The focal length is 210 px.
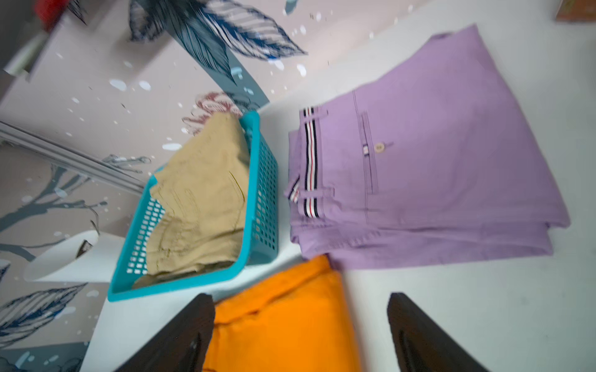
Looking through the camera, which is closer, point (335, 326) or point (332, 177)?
point (335, 326)

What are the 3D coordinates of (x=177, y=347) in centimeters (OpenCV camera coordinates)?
(-4.2, 5.3, 7.2)

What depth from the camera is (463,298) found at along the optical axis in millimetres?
204

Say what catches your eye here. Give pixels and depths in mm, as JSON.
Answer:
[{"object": "turquoise basket", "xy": [264, 199], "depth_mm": 316}]

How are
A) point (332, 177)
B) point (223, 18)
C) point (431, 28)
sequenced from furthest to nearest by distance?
point (223, 18), point (431, 28), point (332, 177)

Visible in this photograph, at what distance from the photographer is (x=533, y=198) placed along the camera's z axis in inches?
7.90

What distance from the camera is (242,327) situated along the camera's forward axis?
0.967 feet

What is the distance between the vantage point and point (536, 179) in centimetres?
20.4

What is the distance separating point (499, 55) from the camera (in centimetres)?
27.7

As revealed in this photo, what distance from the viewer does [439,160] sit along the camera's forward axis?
26.0 centimetres

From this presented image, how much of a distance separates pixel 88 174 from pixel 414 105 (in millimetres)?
946

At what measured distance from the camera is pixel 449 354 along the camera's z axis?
6.2cm

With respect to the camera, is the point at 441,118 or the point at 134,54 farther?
the point at 134,54

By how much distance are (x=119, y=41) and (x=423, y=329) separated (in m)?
0.667

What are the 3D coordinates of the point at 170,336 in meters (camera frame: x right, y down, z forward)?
(-0.043, 0.048, 0.071)

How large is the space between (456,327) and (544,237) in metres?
0.110

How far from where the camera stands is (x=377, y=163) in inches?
11.71

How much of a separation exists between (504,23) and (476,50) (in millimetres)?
53
